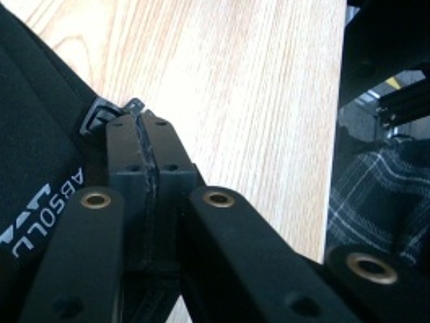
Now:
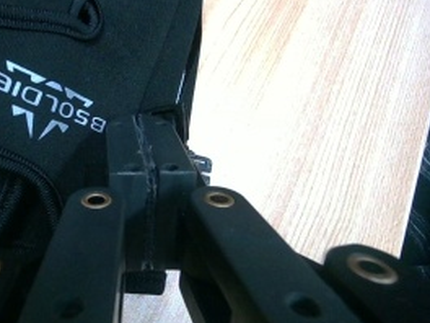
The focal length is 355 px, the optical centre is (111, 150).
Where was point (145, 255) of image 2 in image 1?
on the gripper
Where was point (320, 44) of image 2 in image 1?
hidden
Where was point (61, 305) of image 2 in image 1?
on the gripper
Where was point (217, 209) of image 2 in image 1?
on the gripper
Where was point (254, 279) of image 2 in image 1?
on the gripper
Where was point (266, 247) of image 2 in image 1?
on the gripper
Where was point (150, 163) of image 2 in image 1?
on the gripper
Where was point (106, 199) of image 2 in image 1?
on the gripper
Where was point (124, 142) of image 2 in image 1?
on the gripper
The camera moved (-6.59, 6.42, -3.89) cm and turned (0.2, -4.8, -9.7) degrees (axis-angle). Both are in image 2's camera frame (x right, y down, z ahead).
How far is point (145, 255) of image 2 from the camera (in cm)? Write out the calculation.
Match in image 1: it moves with the camera, so can't triangulate
Estimated depth ~ 8.7 cm
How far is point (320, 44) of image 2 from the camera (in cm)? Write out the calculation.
Match in image 1: hidden, so can't triangulate
Estimated depth ~ 16.1 cm
